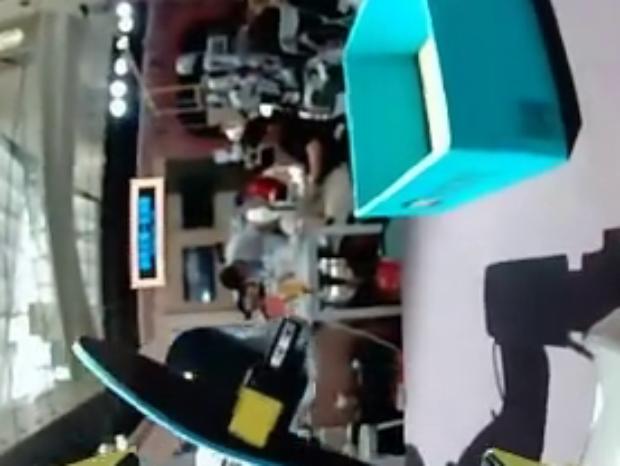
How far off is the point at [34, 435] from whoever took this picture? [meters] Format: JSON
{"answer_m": 5.19}
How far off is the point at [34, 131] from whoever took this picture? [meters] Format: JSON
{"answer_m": 5.70}
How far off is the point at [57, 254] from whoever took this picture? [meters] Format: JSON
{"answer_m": 6.16}
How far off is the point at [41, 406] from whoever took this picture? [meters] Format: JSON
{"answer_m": 5.57}
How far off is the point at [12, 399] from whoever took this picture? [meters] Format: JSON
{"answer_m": 5.15}
